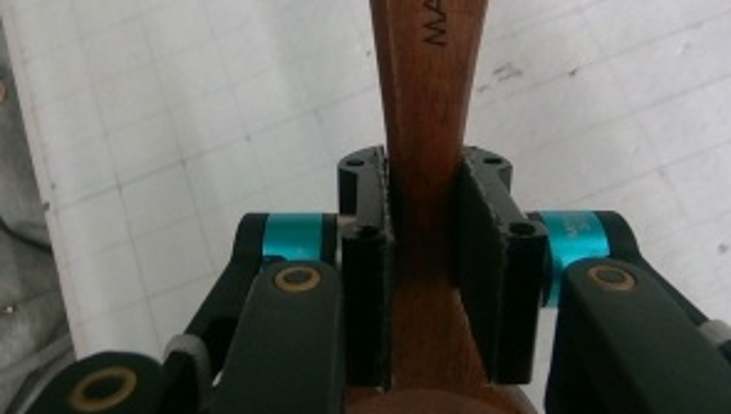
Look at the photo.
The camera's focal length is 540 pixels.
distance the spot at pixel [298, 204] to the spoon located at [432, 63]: 102 mm
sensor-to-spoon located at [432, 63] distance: 79 mm
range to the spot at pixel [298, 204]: 174 mm
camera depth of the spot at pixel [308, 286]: 66 mm
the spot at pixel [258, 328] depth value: 59 mm
